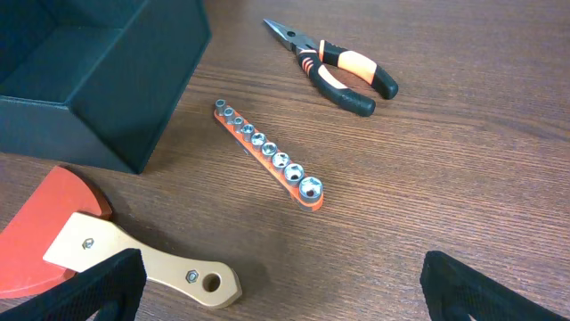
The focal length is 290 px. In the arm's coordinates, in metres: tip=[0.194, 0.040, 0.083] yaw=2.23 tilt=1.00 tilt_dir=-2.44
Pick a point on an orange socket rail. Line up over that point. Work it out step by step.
Orange socket rail: pixel (307, 206)
Spot straight below the gripper: (291, 301)
Offset right in the image ≈ 0.012 m
Offset up in the image ≈ 0.058 m
Image right, in the arm's axes = (cos(yaw), sin(yaw)) = (cos(2.23), sin(2.23)) = (-0.612, 0.790)
Image up, in the arm's axes = (-sin(yaw), cos(yaw)) = (-0.790, -0.612)
Move = offset right · image right + offset up · image up = 0.012 · (-0.612, 0.790) + 0.058 · (-0.790, -0.612) = (-0.053, -0.026) m
New position = tip + move = (0.194, 0.040) + (-0.053, -0.026) = (0.141, 0.014) m
Length of the move = √((-0.053)² + (-0.026)²) = 0.059 m
Lined up to begin with (within 0.02 m)? 0.059 ≥ 0.02, so no
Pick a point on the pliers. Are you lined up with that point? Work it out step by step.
Pliers: pixel (313, 53)
Spot straight below the gripper: (291, 301)
Offset right in the image ≈ 0.023 m
Offset up in the image ≈ 0.207 m
Image right, in the arm's axes = (cos(yaw), sin(yaw)) = (cos(2.23), sin(2.23)) = (-0.612, 0.790)
Image up, in the arm's axes = (-sin(yaw), cos(yaw)) = (-0.790, -0.612)
Move = offset right · image right + offset up · image up = 0.023 · (-0.612, 0.790) + 0.207 · (-0.790, -0.612) = (-0.178, -0.109) m
New position = tip + move = (0.194, 0.040) + (-0.178, -0.109) = (0.016, -0.069) m
Length of the move = √((-0.178)² + (-0.109)²) = 0.209 m
Lined up (within 0.02 m)? 0.209 ≥ 0.02, so no
